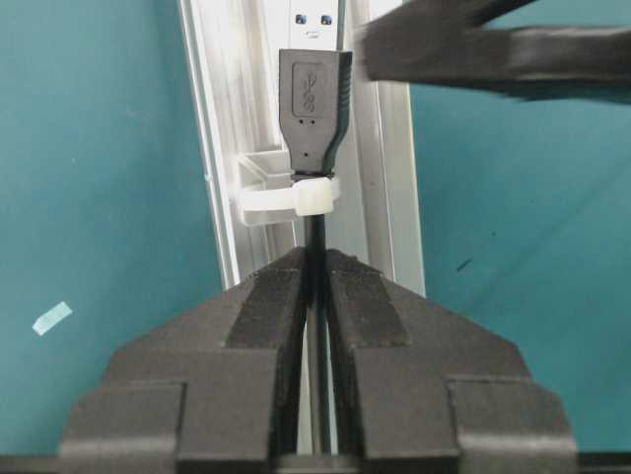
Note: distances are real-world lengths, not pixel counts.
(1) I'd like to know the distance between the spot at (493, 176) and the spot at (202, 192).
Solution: Somewhere around 10.3 cm.
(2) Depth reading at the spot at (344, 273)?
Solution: It's about 13.1 cm away.
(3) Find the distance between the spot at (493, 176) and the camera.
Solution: I'd estimate 22.8 cm.
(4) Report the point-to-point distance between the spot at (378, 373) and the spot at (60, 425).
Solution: It comes to 15.5 cm.
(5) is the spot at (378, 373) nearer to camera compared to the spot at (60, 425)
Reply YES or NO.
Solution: YES.
